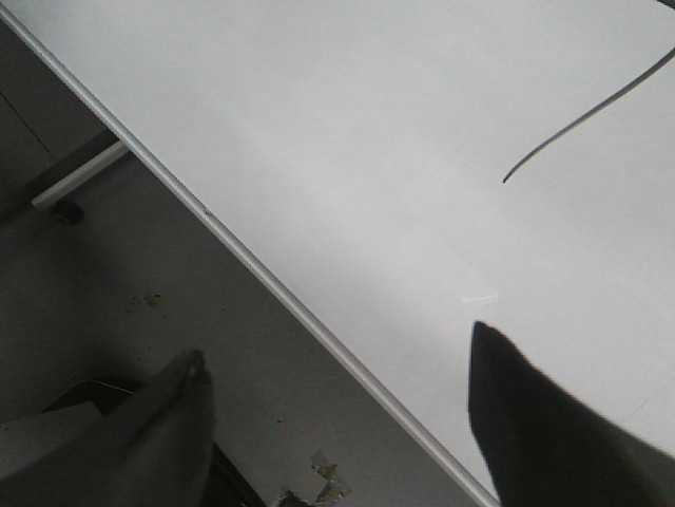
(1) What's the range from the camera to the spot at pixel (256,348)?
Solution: 112.7 cm
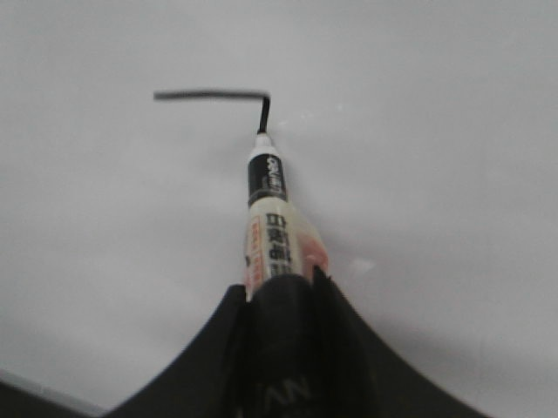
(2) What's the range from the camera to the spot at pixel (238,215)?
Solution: 22.1 cm
